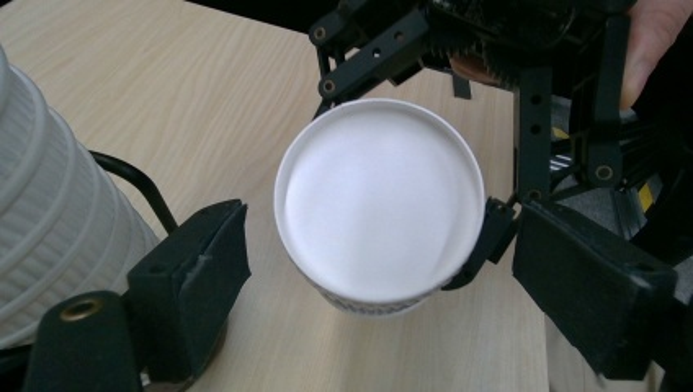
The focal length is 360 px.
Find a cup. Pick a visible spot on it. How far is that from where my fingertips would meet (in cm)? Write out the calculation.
Where the fingertips would meet: at (377, 219), depth ≈ 11.4 cm
Cup: at (381, 200), depth ≈ 9.8 cm
Forward = object depth − fingertip depth = 9.8 − 11.4 = -1.6 cm
Right of the fingertips ≈ 0.0 cm
Down from the fingertips ≈ -0.6 cm
Distance = √(forward² + right² + down²) = √((-1.6)² + 0.0² + (-0.6)²) = 1.7 cm
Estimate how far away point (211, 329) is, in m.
0.077
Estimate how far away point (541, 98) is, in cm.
12.0
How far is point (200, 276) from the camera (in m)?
0.071
